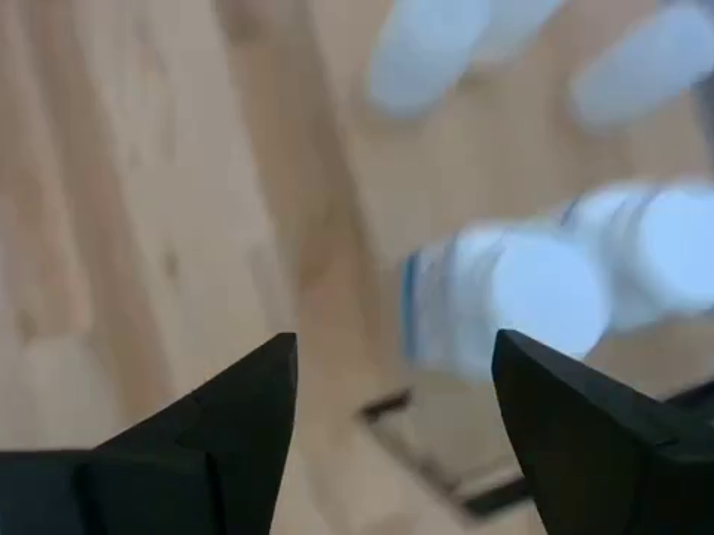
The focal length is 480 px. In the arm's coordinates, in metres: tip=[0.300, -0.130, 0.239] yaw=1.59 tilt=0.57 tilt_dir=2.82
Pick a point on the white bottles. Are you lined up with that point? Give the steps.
White bottles: at (542, 290)
Spot straight below the gripper: (290, 355)
Offset right in the picture ≈ 0.049 m
Offset up in the picture ≈ 0.018 m
Picture right, in the arm's axes = (cos(yaw), sin(yaw)) = (cos(1.59), sin(1.59)) = (-0.019, 1.000)
Picture up, in the arm's axes = (-sin(yaw), cos(yaw)) = (-1.000, -0.019)
Move = offset right × picture right + offset up × picture up = 0.049 × (-0.019, 1.000) + 0.018 × (-1.000, -0.019) = (-0.019, 0.049) m
Goal = tip + move = (0.300, -0.130) + (-0.019, 0.049) = (0.281, -0.081) m
Distance to move = √((-0.019)² + 0.049²) = 0.053 m
Lined up (within 0.02 m)? 0.053 ≥ 0.02, so no
